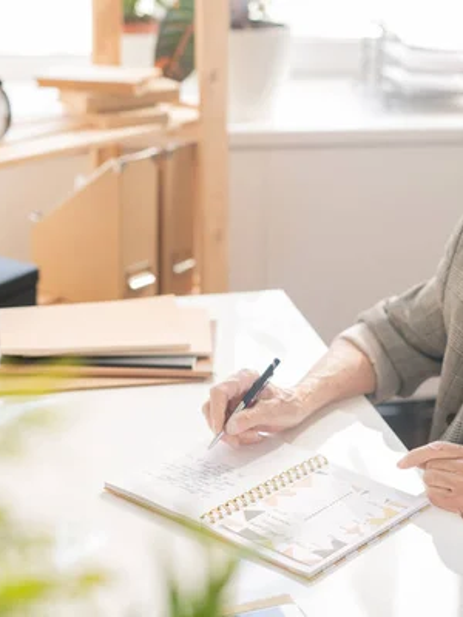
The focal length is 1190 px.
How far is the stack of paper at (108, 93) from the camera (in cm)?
227.9
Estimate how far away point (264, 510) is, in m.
1.30
